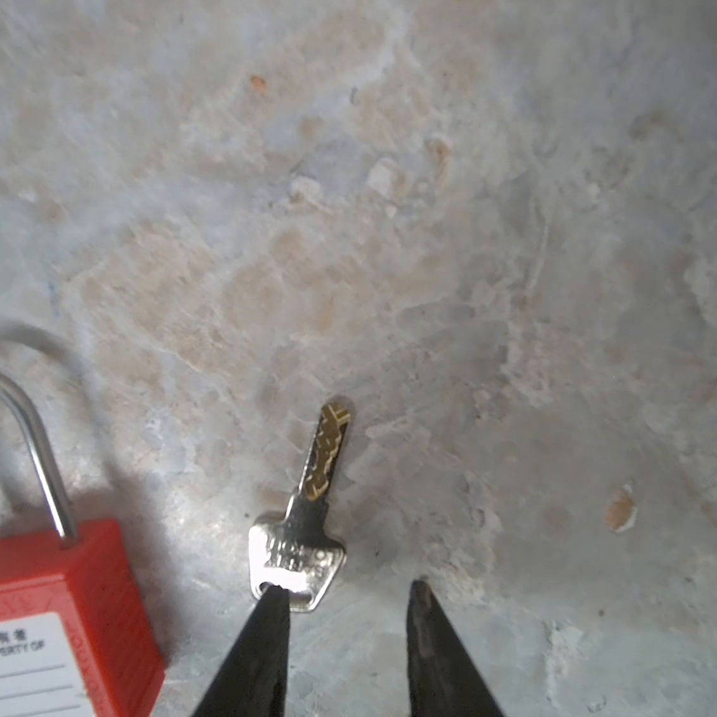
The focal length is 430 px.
Tell me the sideways distance I'd have to cover to line up with the small silver key at x=310, y=521. Measure in inches.
0.2in to the left
does the gripper need to shift left to line up with the red padlock at x=34, y=620
A: No
B: Yes
B
How far ahead of your fingertips is the small silver key at x=310, y=521, counting only the way the gripper faces, in inches?
0.7in
